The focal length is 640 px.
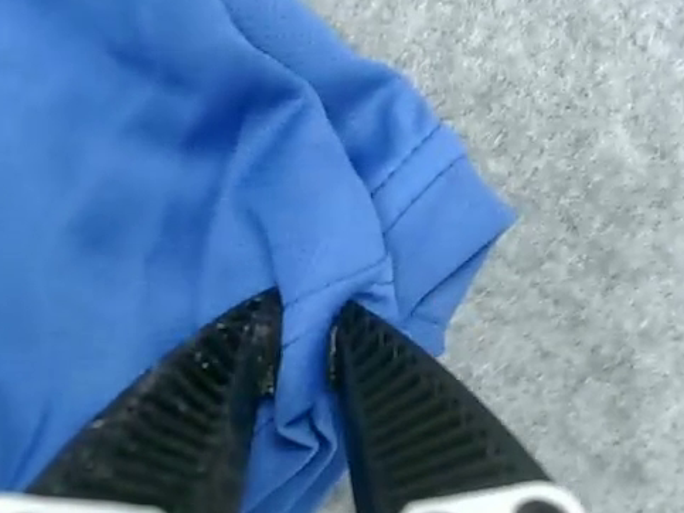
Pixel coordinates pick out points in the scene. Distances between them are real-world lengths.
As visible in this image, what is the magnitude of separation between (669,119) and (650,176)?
0.60 inches

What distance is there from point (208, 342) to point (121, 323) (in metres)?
0.026

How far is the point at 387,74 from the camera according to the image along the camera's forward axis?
13.0 centimetres

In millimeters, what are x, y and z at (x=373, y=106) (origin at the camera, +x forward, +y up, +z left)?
(132, 31, -6)

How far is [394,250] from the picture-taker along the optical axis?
0.443 ft

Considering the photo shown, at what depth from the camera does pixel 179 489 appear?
3.33 inches

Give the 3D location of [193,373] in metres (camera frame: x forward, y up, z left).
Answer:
(0.106, -0.019, 0.024)

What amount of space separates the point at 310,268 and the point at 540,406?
0.253ft

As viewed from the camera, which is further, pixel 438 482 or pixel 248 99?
pixel 248 99

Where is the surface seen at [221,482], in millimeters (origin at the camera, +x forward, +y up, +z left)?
(93, -32, 17)

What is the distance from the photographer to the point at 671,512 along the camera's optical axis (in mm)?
184

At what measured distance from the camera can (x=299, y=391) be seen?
0.127 meters

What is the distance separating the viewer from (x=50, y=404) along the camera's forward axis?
12.8cm

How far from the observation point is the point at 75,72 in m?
0.119

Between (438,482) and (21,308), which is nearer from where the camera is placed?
(438,482)

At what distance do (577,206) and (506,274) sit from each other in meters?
0.025

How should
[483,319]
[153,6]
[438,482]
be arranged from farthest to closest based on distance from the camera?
[483,319] → [153,6] → [438,482]

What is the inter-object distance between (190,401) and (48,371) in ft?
0.145

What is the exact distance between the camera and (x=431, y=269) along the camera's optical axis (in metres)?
0.138

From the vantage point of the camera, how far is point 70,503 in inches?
3.08

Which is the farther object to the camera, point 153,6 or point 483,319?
point 483,319

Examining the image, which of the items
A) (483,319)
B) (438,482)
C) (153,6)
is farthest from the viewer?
(483,319)

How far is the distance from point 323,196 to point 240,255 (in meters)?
0.021
